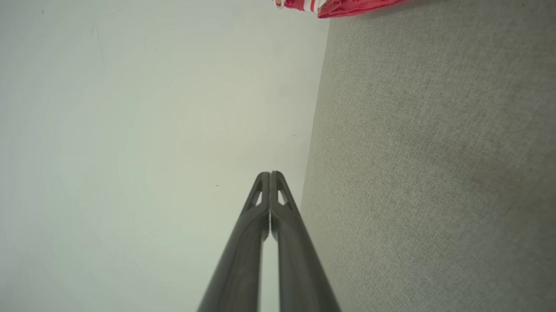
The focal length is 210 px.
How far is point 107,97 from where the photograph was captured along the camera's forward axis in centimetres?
38.6

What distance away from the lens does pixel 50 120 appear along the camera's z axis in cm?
40.9

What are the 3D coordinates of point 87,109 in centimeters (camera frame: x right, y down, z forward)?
(-36.2, -11.9, 39.5)

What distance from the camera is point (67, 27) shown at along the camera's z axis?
361 mm

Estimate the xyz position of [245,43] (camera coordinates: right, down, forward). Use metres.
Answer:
(-0.064, -0.252, 0.412)

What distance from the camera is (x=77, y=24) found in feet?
1.186

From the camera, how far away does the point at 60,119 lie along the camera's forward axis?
0.406 meters

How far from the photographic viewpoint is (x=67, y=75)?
0.388 meters

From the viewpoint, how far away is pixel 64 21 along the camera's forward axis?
0.357 meters

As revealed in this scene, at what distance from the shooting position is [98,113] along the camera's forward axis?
1.292 ft

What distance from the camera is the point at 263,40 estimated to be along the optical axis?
1.368ft
